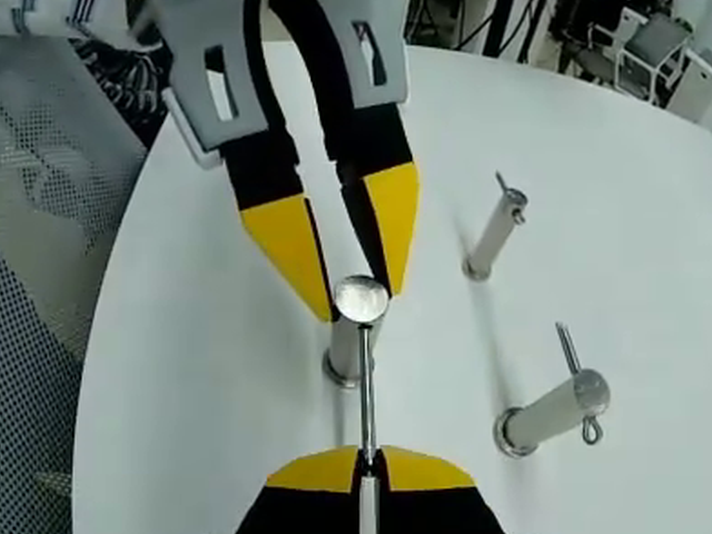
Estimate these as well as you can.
The segment joining the surface at (362,106) and the surface at (665,138) has a length of 0.597 m.
Of the surface at (97,435) and the surface at (362,106), the one nearer the lens is the surface at (362,106).
From the look of it, the surface at (298,187) is 0.117 m from the camera.
Of the surface at (454,360) and the surface at (549,278), the one sitting further away is the surface at (549,278).
Of the surface at (665,138) and the surface at (405,320), the one farther from the camera is the surface at (665,138).
The distance from the surface at (97,435) to the surface at (549,278) is 0.281 m.
A straight line from the surface at (298,187) to the surface at (454,360) would be 0.126 m long.
